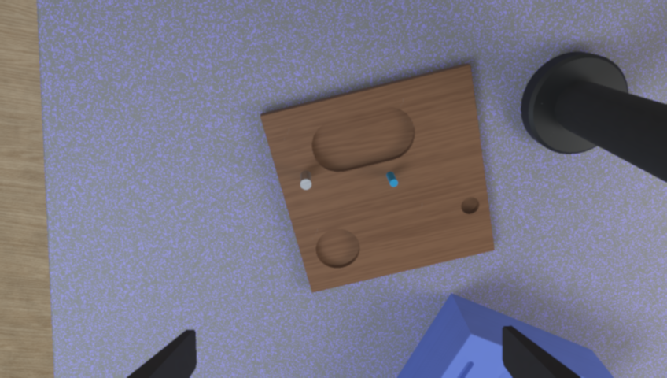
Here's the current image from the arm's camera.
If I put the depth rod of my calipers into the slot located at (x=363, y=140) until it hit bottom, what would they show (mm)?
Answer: 7 mm
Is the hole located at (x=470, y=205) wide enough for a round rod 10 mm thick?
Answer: Yes
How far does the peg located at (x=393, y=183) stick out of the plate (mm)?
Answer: 21 mm
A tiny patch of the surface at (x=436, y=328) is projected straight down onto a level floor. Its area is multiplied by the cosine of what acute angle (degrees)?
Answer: 90°
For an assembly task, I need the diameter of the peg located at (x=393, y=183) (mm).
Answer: 7 mm
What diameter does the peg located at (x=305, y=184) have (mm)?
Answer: 10 mm
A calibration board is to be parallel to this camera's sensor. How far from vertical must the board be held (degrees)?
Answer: 68°
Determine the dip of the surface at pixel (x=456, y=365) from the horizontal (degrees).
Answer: 1°
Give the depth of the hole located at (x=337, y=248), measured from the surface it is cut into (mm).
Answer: 6 mm
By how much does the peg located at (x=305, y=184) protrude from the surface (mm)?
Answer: 23 mm
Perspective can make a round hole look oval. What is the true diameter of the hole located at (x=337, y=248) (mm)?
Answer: 43 mm
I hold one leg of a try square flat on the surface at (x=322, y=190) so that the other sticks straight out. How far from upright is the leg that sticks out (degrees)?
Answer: 0°
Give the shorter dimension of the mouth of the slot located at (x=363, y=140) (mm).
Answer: 50 mm
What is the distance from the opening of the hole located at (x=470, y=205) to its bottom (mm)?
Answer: 7 mm
